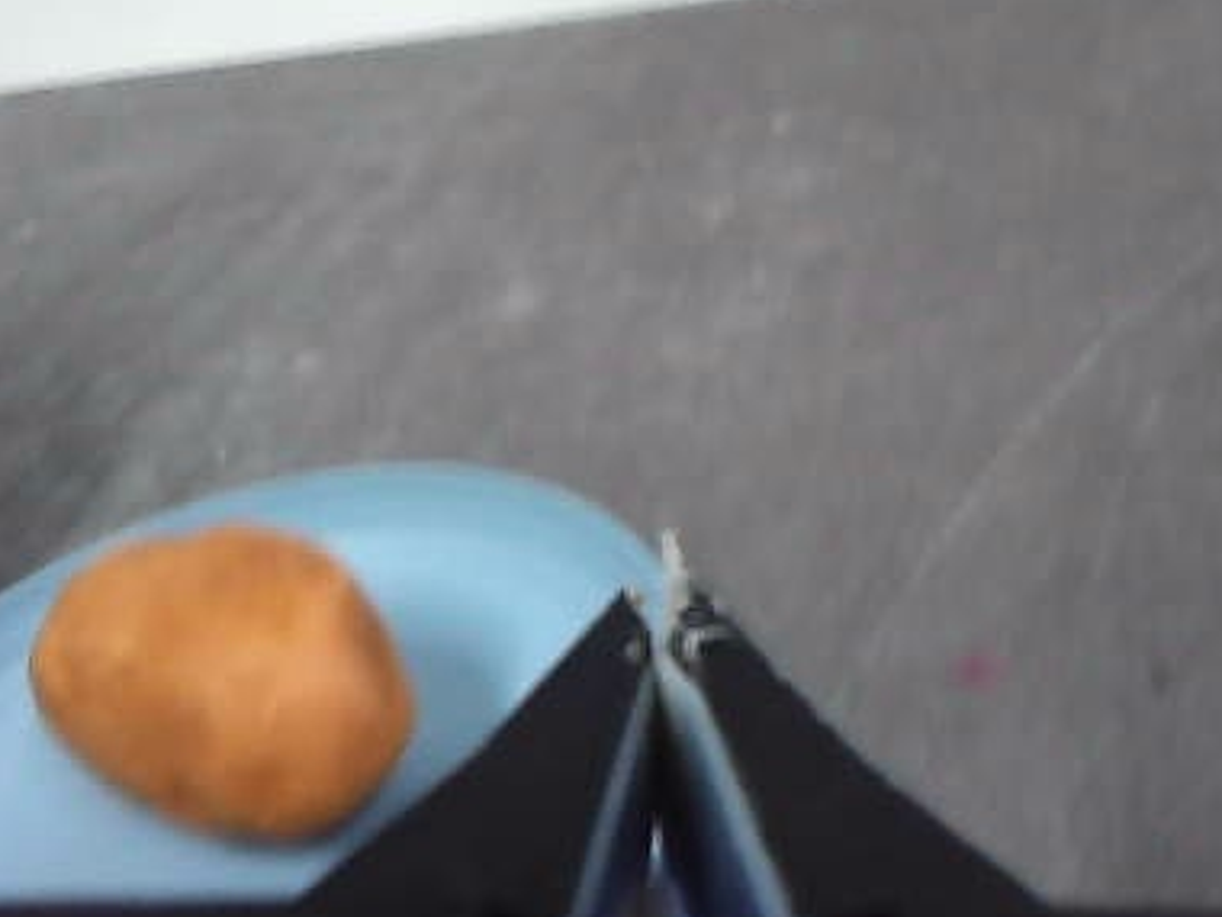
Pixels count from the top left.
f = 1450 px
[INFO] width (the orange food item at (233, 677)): 81 millimetres
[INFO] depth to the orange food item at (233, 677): 272 millimetres
